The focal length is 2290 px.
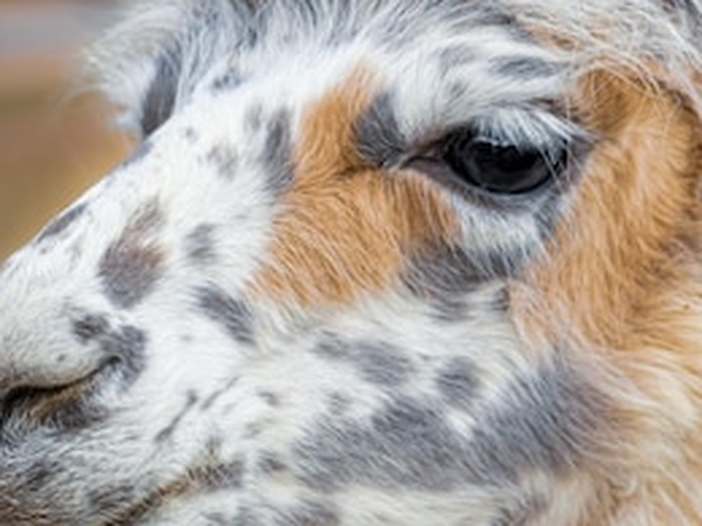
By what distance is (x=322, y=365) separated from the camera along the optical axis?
2333 millimetres

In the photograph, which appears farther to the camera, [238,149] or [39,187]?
[39,187]

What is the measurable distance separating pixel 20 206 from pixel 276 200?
31.2ft

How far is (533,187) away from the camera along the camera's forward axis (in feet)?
7.85

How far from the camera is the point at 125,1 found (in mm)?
3165

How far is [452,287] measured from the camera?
2374mm

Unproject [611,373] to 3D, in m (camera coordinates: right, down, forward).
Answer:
(0.27, 0.11, 2.37)

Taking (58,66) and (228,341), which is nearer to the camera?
(228,341)

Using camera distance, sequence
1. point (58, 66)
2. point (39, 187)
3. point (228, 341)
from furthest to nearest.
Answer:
point (58, 66), point (39, 187), point (228, 341)

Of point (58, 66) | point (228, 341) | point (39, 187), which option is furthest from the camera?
point (58, 66)

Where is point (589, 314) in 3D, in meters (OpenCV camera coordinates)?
(0.25, 0.05, 2.38)

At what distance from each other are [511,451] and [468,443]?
5 centimetres

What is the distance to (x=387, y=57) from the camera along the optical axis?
242 cm

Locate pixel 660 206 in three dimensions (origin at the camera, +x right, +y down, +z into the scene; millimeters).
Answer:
(327, -60, 2420)

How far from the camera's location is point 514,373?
7.79 ft

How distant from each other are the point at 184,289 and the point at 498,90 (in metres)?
0.40

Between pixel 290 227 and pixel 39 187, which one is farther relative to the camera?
pixel 39 187

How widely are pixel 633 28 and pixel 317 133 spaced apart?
368 millimetres

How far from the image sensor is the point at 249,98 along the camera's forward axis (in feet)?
7.92

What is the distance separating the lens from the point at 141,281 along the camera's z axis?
7.34 ft

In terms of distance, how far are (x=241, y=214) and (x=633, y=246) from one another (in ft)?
1.35

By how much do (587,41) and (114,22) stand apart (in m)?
1.00

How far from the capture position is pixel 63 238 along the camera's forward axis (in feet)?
7.40
